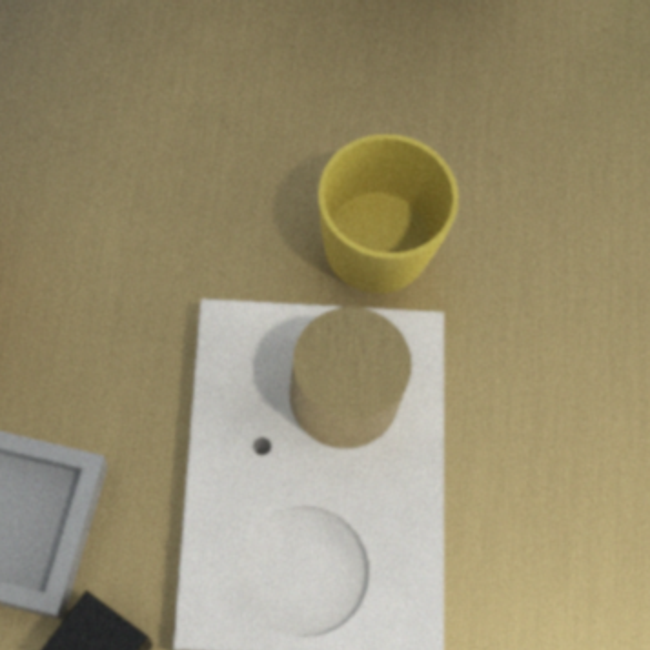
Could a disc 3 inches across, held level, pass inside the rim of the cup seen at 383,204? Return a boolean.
False
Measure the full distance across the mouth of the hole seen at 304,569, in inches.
2 inches
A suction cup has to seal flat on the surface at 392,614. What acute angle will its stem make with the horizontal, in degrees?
90°
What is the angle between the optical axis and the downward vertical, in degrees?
23°
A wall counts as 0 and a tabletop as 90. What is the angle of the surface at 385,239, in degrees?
90°
